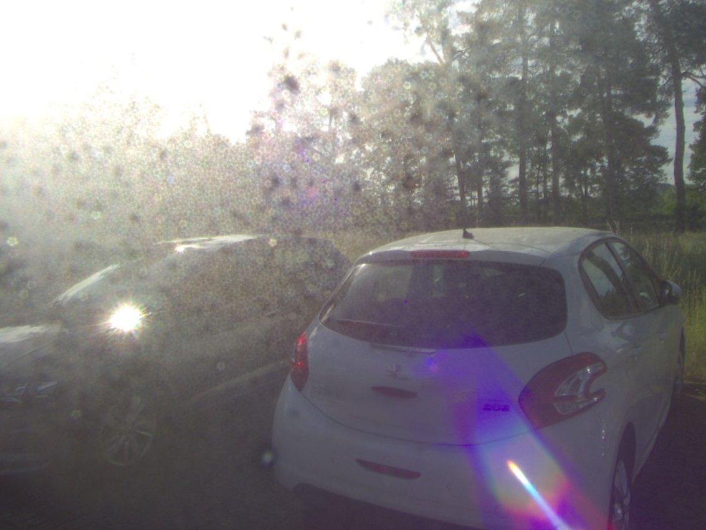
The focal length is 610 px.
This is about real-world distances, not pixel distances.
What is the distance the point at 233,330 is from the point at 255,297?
402 mm

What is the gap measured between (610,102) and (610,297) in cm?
4390

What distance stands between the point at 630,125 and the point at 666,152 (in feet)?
11.8

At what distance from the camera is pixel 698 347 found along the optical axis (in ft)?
19.7

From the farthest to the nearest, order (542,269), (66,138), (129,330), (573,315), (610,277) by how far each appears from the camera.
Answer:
(66,138)
(129,330)
(610,277)
(542,269)
(573,315)

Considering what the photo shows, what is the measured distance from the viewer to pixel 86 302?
4917 millimetres

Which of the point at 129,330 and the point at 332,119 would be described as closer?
the point at 129,330

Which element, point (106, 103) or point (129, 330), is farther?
point (106, 103)

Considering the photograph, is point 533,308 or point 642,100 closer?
point 533,308

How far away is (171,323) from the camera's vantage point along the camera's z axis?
426 centimetres

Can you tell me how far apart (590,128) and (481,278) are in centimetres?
5296

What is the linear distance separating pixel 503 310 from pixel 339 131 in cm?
5487

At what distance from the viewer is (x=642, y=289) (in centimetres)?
365

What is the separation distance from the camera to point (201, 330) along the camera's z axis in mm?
4452

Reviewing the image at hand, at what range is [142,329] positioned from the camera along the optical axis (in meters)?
4.11

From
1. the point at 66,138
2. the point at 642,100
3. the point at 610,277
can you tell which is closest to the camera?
the point at 610,277

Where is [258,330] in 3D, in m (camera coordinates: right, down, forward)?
(-0.74, 0.49, 4.80)

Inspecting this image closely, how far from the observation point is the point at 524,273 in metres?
2.73

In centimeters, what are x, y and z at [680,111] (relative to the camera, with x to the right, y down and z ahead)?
(2177, -978, 4012)

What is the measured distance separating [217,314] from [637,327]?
2.84 meters

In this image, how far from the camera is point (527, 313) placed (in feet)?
8.75

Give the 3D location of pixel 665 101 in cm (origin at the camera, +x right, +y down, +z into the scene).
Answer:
(1980, -994, 3818)

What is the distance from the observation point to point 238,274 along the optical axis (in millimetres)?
6676
